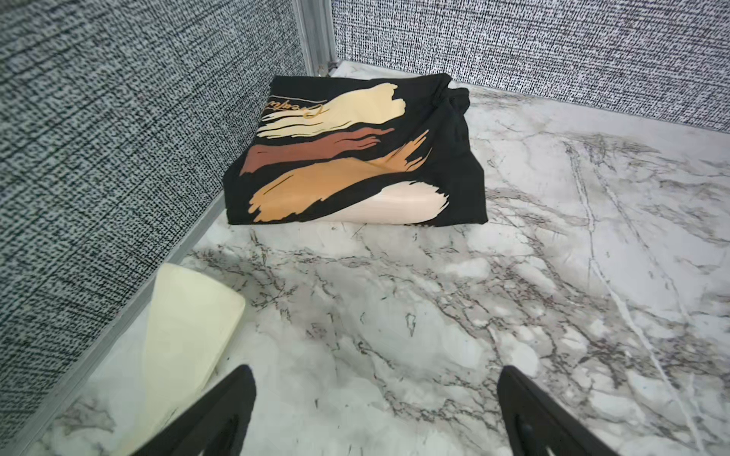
Input: how far away is the black tee at <356, 154> from the camera in this shot
A) 135 mm
B) 286 mm
Output: B
Input: how far away is pixel <248, 387> from the camera in this shot
A) 97 mm
B) 68 mm
Output: A
Input: Which is nearer in depth, pixel <472, 292> or pixel <566, 44>?
A) pixel <472, 292>
B) pixel <566, 44>
Output: A
Input: what's the real distance the black tee at <356, 154> to pixel <248, 387>
A) 56 mm
B) 483 mm
C) 114 mm
D) 235 mm
Output: D
Input: the depth at pixel <519, 152>?
A) 300 mm
B) 542 mm
Output: A
Input: the camera and pixel <109, 290> more than 600 mm apart?
A) No
B) Yes
Output: A
